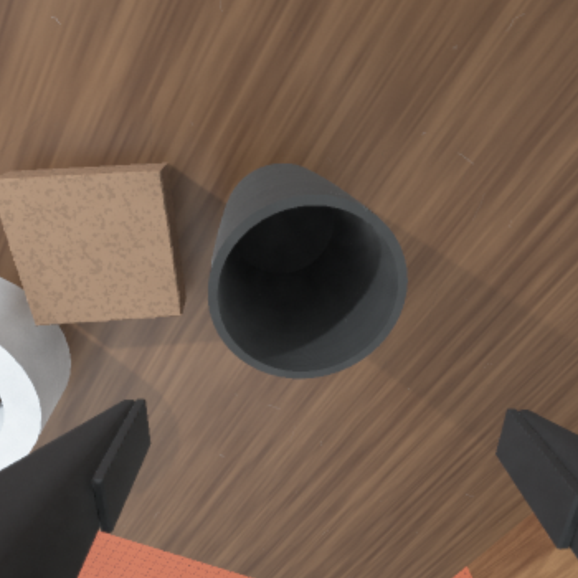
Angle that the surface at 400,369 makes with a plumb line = 90°
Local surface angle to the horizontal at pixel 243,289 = 87°
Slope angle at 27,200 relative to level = 0°
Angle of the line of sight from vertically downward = 25°
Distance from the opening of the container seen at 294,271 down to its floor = 4 in
